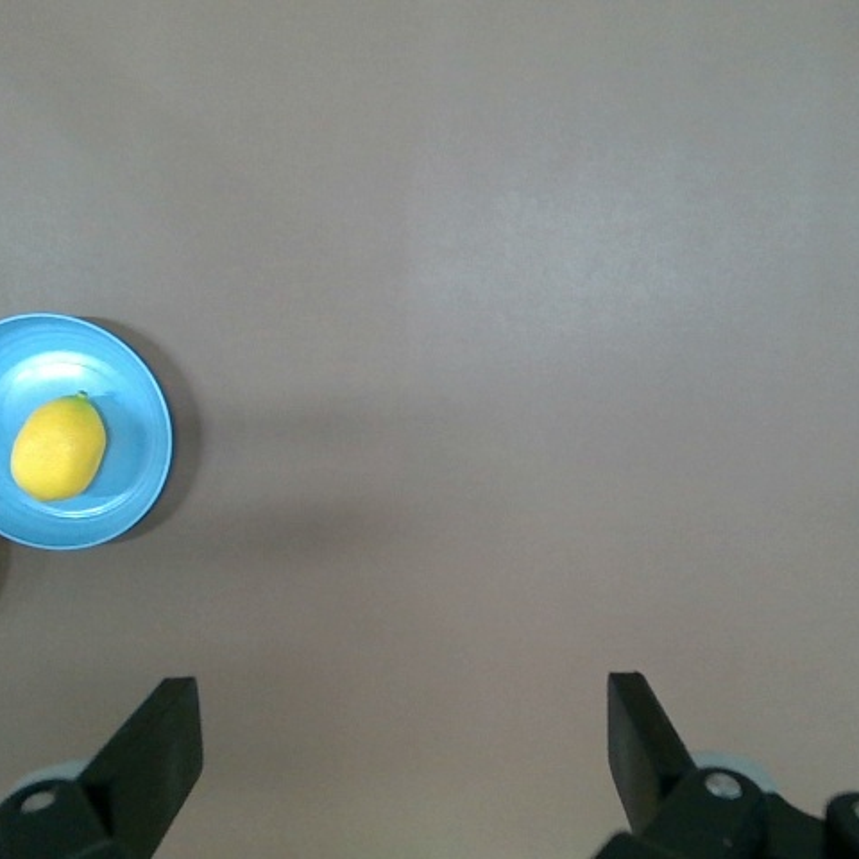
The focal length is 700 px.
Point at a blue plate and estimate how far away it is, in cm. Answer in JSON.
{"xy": [31, 358], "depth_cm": 58.1}
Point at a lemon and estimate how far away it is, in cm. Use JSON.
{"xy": [59, 446], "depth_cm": 53.5}
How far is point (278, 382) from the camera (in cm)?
59.3
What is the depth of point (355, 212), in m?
0.571
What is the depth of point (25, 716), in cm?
64.1
